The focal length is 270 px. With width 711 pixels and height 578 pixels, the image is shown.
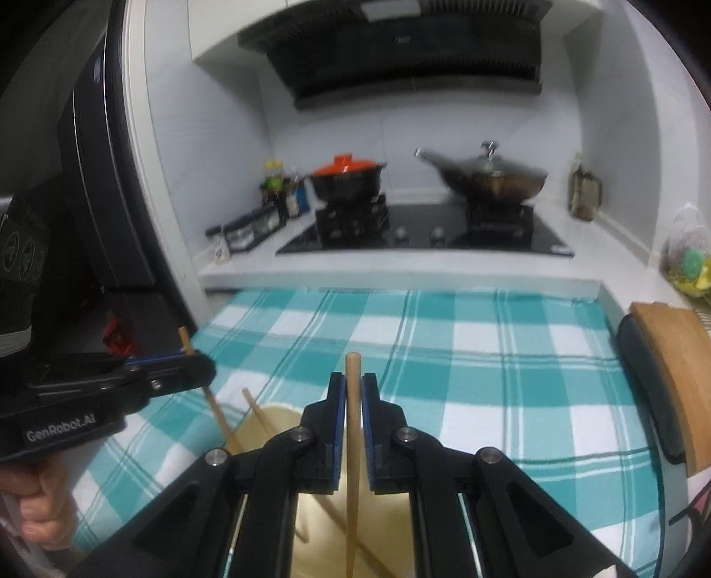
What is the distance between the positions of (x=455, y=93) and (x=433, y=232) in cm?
60.3

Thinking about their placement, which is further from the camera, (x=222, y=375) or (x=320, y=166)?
(x=320, y=166)

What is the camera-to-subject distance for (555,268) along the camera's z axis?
0.432 meters

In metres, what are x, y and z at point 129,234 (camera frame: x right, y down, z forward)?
(-0.730, -0.242, 0.657)

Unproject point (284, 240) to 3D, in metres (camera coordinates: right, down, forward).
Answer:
(-0.207, -0.206, 0.809)

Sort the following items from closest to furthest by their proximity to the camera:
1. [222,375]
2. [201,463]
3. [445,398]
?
[201,463]
[445,398]
[222,375]

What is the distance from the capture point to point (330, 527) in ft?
0.676

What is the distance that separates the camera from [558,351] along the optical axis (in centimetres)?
33.5

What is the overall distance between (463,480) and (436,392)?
288mm

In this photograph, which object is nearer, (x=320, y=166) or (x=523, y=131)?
(x=523, y=131)

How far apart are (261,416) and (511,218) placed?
705 mm

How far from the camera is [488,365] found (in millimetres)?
353

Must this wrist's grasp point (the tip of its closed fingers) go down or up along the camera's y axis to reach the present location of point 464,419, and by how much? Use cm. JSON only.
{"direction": "down", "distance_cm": 10.0}

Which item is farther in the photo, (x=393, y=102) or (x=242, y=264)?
(x=393, y=102)

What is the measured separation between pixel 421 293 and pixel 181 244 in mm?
657

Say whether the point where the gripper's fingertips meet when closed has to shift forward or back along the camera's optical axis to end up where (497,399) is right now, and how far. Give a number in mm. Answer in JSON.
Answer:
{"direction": "forward", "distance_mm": 175}

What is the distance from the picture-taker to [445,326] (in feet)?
1.448

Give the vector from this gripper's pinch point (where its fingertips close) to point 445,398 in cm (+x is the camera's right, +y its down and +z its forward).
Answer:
(12.0, 8.1, 19.6)

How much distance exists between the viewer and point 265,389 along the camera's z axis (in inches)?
15.44

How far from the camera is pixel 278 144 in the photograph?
38.81 inches

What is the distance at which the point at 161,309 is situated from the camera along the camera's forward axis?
81.5 centimetres

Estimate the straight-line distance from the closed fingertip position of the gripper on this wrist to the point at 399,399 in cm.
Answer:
23.5

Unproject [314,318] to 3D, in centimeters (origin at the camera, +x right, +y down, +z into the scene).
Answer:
(-7.0, 2.1, 52.7)

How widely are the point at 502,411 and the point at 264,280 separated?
574 mm

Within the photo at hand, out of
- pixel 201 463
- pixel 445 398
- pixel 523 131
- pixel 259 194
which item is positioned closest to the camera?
pixel 201 463

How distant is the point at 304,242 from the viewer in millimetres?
736

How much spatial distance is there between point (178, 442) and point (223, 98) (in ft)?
3.414
